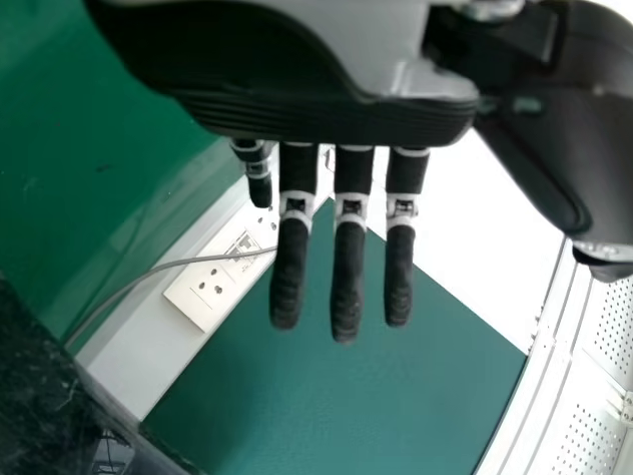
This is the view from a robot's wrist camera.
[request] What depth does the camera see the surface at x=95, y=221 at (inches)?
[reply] 11.5
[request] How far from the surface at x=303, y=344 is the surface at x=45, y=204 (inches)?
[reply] 13.5
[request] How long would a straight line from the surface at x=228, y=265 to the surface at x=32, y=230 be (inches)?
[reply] 11.0
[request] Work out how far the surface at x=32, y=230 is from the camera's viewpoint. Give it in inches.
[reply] 8.8
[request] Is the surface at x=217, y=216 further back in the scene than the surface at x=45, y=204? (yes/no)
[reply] Yes
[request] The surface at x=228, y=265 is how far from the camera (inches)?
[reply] 19.2
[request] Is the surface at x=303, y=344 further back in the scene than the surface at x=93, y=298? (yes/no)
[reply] Yes
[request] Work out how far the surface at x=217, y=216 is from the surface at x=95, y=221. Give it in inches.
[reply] 8.5
